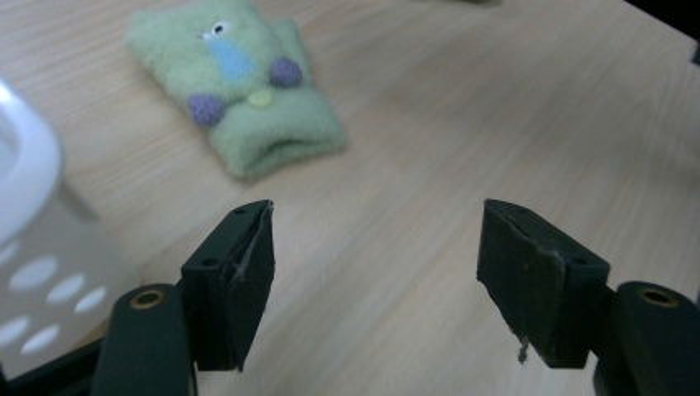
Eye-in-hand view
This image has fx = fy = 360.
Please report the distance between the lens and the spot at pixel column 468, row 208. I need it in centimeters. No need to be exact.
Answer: 18
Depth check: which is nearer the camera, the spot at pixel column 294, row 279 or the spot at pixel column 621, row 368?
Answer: spot at pixel column 621, row 368
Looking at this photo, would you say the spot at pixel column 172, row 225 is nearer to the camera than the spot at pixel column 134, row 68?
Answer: Yes.
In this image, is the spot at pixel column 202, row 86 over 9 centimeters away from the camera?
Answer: Yes.
